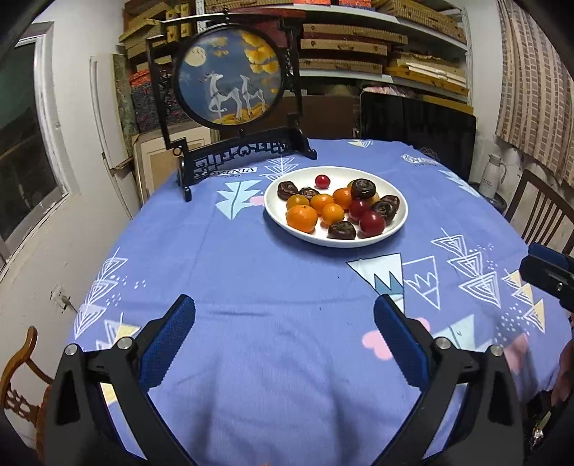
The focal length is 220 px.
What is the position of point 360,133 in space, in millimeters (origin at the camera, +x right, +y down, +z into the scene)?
(469, -629, 1195)

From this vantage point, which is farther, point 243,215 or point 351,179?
point 351,179

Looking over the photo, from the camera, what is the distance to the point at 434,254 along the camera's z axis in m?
0.292

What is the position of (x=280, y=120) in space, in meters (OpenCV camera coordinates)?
(-0.022, -0.704, 1.218)

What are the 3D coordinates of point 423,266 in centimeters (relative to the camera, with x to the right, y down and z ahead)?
(20.5, 4.5, 27.7)

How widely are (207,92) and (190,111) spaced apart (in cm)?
6.4

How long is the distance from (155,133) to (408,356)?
1587 mm

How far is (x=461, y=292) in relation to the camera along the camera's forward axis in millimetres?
228

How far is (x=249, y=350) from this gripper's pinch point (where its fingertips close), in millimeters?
120

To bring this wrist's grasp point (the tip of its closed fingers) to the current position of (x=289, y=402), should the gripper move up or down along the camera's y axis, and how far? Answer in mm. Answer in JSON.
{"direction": "down", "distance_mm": 117}

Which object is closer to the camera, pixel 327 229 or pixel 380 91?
pixel 327 229

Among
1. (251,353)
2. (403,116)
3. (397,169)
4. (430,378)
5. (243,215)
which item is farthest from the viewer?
(403,116)

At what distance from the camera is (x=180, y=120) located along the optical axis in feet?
3.852

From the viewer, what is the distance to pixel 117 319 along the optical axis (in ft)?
0.725

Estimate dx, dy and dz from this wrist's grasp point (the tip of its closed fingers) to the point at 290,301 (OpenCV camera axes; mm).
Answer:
(7, 43, 124)

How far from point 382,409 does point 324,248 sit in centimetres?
23.4

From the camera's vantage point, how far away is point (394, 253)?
30.4 centimetres

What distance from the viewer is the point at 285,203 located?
1.354ft

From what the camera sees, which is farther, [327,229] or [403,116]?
[403,116]

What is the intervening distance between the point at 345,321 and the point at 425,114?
4.870 ft

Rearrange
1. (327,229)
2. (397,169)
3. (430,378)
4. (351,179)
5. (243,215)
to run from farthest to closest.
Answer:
(397,169) > (351,179) > (243,215) > (327,229) > (430,378)

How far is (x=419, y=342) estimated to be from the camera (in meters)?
0.065

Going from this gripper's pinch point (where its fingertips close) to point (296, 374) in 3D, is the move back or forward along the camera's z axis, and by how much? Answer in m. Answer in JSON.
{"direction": "forward", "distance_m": 0.053}

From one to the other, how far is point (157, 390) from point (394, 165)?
2.304 ft

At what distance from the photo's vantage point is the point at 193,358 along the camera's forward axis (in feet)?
0.643

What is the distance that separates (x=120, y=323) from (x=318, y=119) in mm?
1359

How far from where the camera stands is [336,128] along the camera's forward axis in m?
1.233
